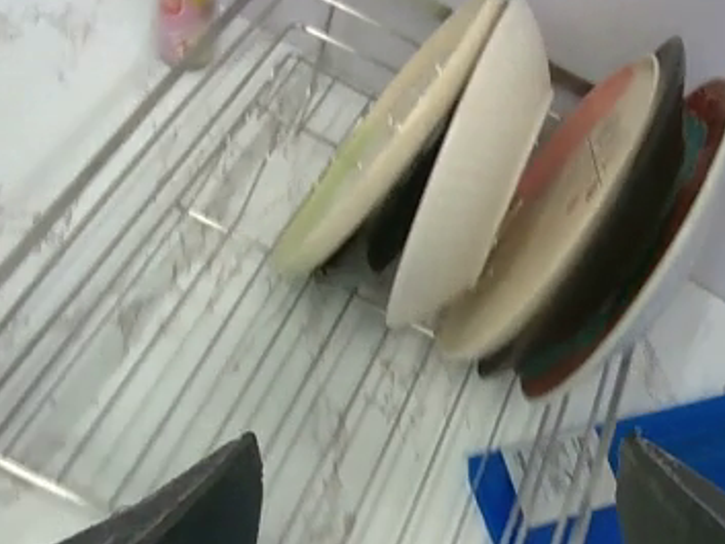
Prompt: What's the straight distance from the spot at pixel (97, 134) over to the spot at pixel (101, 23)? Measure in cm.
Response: about 10.6 centimetres

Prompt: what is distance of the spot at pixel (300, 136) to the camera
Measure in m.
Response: about 0.621 metres

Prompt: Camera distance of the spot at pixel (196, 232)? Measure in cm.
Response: about 55.6 centimetres

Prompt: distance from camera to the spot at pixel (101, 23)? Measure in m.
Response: about 0.640 metres

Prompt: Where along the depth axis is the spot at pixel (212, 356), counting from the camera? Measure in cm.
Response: about 51.0 centimetres

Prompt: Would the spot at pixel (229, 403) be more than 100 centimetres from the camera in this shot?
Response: no

